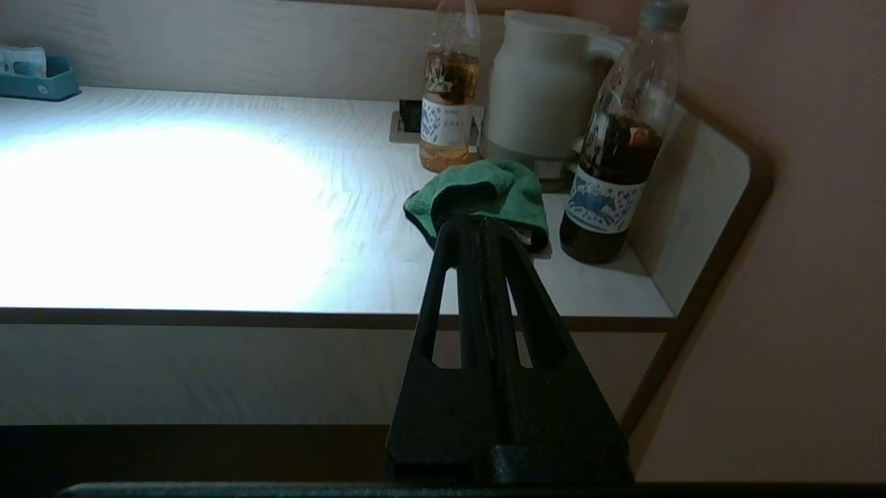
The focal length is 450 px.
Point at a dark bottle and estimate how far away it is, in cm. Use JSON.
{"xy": [638, 90], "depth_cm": 35.6}
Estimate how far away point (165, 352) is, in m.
0.39
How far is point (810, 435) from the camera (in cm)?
29.7
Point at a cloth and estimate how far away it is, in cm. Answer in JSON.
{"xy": [490, 187], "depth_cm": 43.2}
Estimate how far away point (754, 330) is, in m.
0.34
